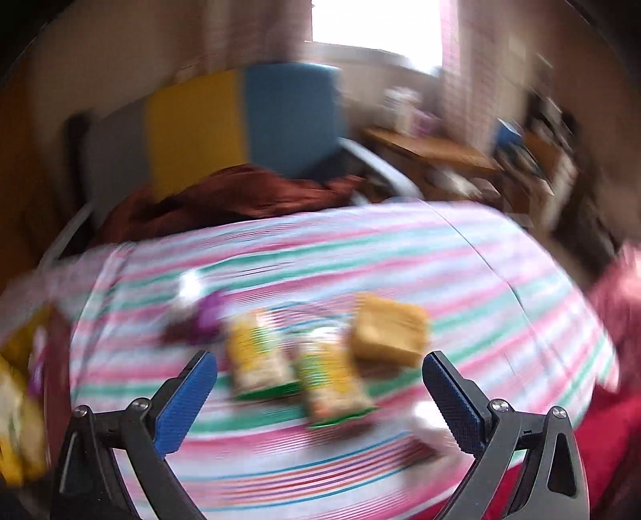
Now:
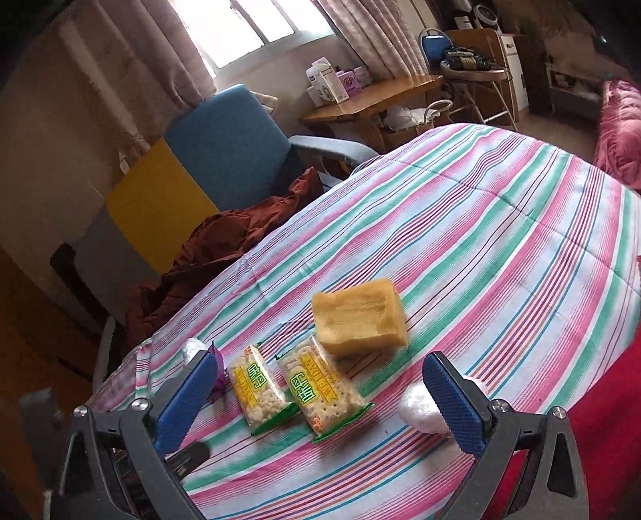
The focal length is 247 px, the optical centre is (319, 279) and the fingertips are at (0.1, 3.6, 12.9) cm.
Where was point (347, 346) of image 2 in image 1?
[375, 349]
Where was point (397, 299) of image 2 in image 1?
[427, 328]
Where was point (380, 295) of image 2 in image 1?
[417, 319]
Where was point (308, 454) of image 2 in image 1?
[294, 438]
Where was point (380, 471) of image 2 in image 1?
[364, 471]
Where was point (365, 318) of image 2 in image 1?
[400, 332]
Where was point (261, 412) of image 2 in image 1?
[254, 380]
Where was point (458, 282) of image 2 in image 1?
[463, 337]
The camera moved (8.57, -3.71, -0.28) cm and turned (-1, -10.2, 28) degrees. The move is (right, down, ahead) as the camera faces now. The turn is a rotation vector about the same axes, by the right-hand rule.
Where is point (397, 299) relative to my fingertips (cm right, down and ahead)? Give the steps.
Match in image 1: (427, 328)
Lens distortion: too large to triangulate
Depth by eye ≈ 20.1 cm
Right of the camera ≈ 6.6 cm
Down from the camera ≈ 1.7 cm
Offset = (right, down, depth) - fingertips = (6.6, 1.7, 20.1) - (0.1, 3.6, 12.9) = (6.5, -1.9, 7.2) cm
Between the fingers? no
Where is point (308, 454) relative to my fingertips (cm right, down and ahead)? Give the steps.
Match in image 1: (294, 438)
Lens distortion: too large to triangulate
Depth by eye ≈ 18.2 cm
Right of the camera ≈ -1.0 cm
Down from the camera ≈ 15.8 cm
Offset = (right, down, depth) - fingertips = (-1.0, 15.8, 18.2) - (0.1, 3.6, 12.9) = (-1.1, 12.2, 5.3) cm
Between the fingers? no
